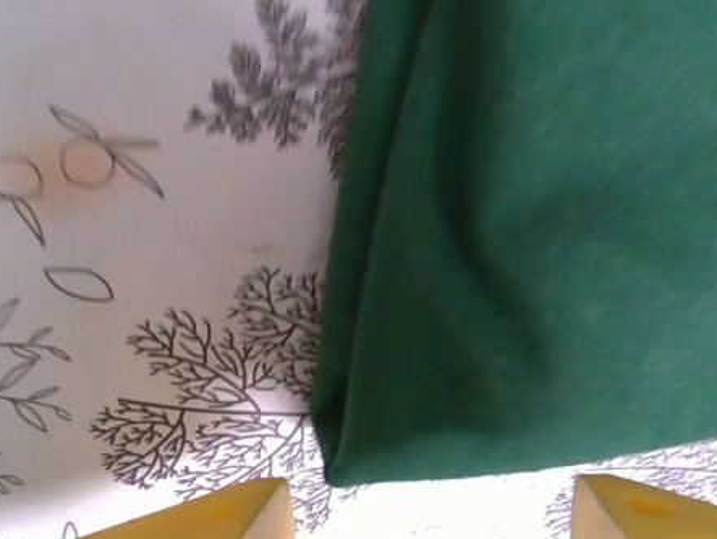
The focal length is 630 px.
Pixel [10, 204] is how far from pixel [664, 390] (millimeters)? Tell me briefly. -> Taking depth into account, pixel [664, 390] and pixel [10, 204] are 116 mm apart.
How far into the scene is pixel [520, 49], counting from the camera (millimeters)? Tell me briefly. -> In this image, the depth of pixel [520, 49] is roughly 93 mm.
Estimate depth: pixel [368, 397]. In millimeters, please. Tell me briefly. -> In camera coordinates, pixel [368, 397] has a depth of 104 mm.
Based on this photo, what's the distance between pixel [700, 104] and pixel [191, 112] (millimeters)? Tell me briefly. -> Measured point to point, pixel [700, 104] and pixel [191, 112] are 86 mm apart.
